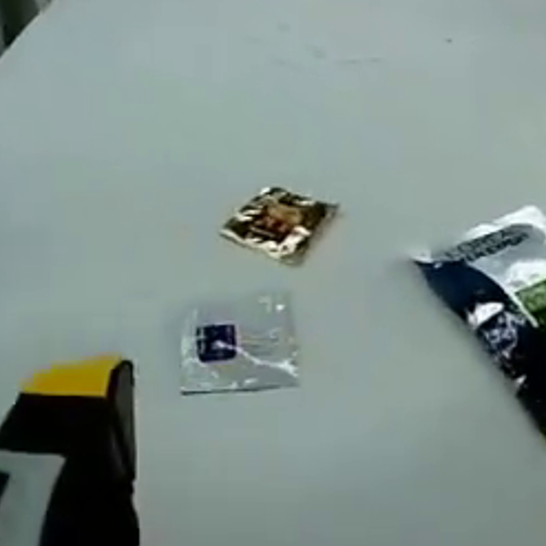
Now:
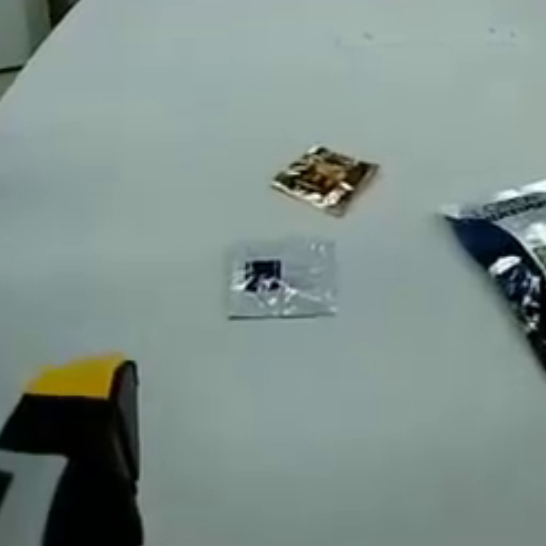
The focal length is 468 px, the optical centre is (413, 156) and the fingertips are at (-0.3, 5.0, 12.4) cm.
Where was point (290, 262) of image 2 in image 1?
[245, 325]
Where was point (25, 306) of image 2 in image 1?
out of view
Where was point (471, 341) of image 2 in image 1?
[453, 400]
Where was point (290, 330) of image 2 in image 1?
[250, 404]
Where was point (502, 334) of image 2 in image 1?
[488, 392]
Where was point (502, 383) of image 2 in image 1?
[491, 443]
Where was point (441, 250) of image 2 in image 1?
[412, 300]
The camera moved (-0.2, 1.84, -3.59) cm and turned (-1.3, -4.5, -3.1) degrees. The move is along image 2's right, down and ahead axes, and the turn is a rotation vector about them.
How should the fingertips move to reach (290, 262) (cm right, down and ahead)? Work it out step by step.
In image 1: (245, 325)
Lens distortion: too large to triangulate
Depth by eye ≈ 28.8 cm
Right of the camera ≈ -7.9 cm
Down from the camera ≈ 6.8 cm
Offset = (right, down, depth) - fingertips = (-7.9, 6.8, 28.8) - (-0.3, 5.0, 12.4) = (-7.6, 1.8, 16.4) cm
Is that point where the fingertips would close? no
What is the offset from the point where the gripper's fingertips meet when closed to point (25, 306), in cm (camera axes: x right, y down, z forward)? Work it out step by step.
In image 1: out of view, so can't triangulate
Depth by eye ≈ 21.2 cm
Right of the camera ≈ -25.1 cm
Down from the camera ≈ 9.7 cm
Offset = (right, down, depth) - fingertips = (-25.1, 9.7, 21.2) - (-0.3, 5.0, 12.4) = (-24.8, 4.7, 8.8) cm
Is that point where the fingertips would close? no
